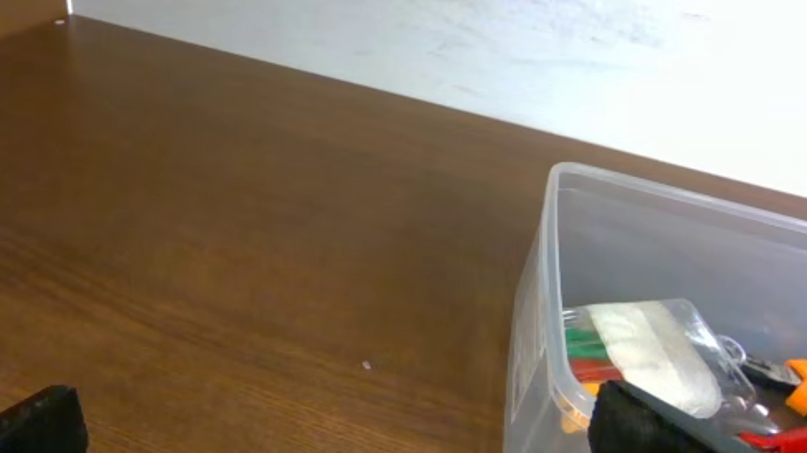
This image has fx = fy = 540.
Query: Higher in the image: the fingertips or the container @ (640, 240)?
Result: The container @ (640, 240)
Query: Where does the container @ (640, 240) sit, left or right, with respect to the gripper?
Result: Right
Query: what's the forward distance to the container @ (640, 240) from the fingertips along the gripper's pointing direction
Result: About 215 mm
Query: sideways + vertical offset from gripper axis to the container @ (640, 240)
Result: Right: 180 mm, down: 80 mm
